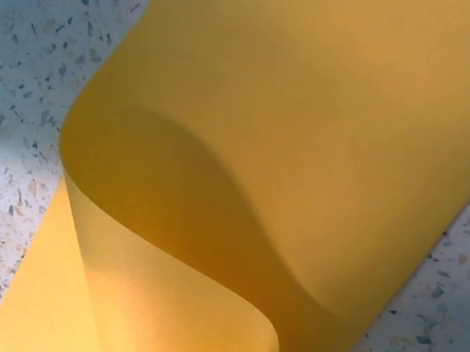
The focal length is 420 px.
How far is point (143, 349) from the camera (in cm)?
11.2
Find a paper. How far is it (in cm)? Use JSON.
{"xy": [283, 136], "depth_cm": 9.9}
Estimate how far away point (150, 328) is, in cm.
11.0
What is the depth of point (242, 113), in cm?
10.1
